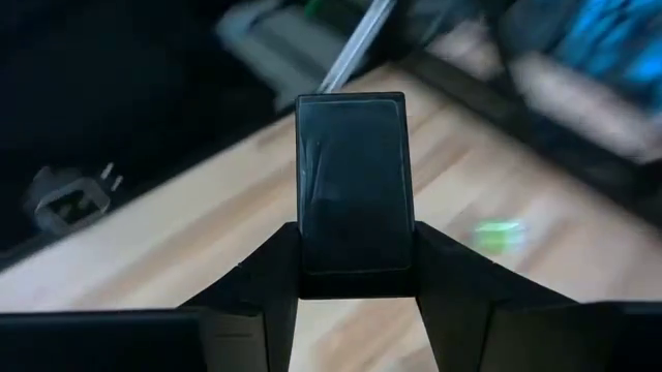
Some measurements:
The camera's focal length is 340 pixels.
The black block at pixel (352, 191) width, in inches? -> around 1.3 in
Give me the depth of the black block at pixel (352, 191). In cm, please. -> around 9.6 cm
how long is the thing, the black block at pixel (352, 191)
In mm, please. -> around 59 mm
